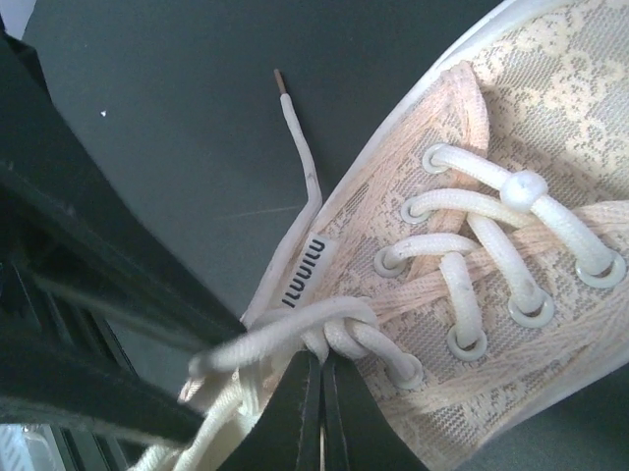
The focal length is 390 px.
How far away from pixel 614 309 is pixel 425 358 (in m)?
0.040

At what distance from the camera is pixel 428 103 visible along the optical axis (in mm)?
110

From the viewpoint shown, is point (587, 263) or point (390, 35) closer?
point (587, 263)

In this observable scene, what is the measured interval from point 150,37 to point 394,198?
268 mm

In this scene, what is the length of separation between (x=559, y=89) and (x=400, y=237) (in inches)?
2.11

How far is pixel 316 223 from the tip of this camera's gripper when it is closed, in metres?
0.044

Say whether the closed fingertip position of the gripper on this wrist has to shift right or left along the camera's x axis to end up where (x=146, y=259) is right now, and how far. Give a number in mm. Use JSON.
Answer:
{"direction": "left", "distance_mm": 35}

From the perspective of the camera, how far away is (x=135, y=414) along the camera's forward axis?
2.51 inches

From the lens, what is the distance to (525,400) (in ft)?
0.272

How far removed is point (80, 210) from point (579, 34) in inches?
4.54

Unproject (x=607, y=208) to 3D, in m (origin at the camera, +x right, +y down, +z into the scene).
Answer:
(0.063, -0.006, 0.080)

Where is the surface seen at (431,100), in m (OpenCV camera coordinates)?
(0.035, -0.039, 0.109)

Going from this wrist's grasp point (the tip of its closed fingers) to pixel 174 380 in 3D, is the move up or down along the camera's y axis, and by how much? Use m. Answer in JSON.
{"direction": "down", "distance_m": 0.049}

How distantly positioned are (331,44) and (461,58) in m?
0.101

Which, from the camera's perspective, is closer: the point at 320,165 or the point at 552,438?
the point at 552,438

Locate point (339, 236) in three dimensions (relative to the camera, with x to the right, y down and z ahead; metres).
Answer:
(0.008, 0.000, 0.112)

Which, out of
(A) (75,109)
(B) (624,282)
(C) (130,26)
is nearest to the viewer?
(B) (624,282)

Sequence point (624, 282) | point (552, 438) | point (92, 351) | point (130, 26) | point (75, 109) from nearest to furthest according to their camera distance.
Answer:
point (624, 282), point (552, 438), point (92, 351), point (130, 26), point (75, 109)

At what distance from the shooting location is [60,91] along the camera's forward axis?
0.364 m

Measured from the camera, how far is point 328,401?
0.226 ft

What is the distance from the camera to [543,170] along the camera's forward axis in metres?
0.103

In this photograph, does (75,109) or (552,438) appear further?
(75,109)

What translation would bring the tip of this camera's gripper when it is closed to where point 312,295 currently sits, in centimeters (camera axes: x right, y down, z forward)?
(-0.2, -1.7, 1.2)

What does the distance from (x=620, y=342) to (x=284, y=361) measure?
0.234 feet

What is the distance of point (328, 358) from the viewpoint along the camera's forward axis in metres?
0.085

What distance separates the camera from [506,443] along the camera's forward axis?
0.127 metres

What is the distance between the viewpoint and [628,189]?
0.092 m
